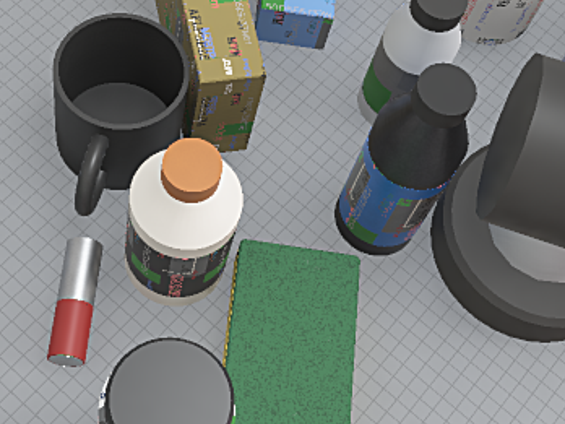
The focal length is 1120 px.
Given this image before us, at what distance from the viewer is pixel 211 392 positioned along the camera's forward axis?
1.611 ft

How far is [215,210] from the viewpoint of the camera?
56.4 centimetres

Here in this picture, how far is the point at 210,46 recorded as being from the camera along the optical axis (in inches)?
24.28

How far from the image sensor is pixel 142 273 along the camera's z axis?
0.62m

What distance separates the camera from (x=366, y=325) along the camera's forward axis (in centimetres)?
65.9

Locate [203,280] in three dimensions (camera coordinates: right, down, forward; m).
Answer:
(-0.044, 0.038, 0.617)

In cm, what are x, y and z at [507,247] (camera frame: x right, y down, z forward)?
(12.8, 2.0, 64.5)

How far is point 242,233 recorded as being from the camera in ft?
2.20

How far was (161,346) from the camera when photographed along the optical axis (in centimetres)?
49.6

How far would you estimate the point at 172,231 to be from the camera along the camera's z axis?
56.3 centimetres

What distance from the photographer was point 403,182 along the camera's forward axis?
0.59 metres
